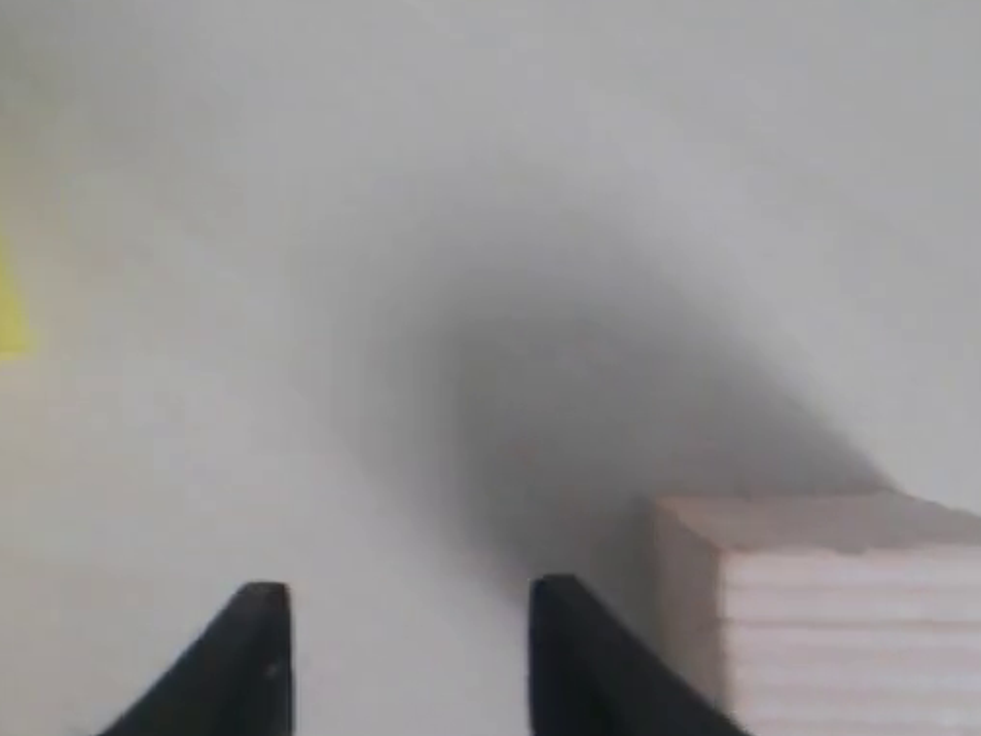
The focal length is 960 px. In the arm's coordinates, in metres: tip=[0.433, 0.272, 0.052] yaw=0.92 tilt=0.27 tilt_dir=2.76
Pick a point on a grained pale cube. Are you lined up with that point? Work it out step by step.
Grained pale cube: at (851, 625)
Where the gripper would land: (428, 514)
Gap right in the picture ≈ 0.064 m
Gap up in the picture ≈ -0.004 m
Picture right, in the arm's axes = (cos(yaw), sin(yaw)) = (cos(0.92), sin(0.92)) = (0.606, 0.796)
Picture up, in the arm's axes = (-sin(yaw), cos(yaw)) = (-0.796, 0.606)
Move = gap right × picture right + gap up × picture up = 0.064 × (0.606, 0.796) + (-0.004) × (-0.796, 0.606) = (0.042, 0.049) m
Target = tip + move = (0.433, 0.272) + (0.042, 0.049) = (0.475, 0.321) m
Length of the move = √(0.042² + 0.049²) = 0.065 m
Lined up (within 0.02 m)? 0.065 ≥ 0.02, so no
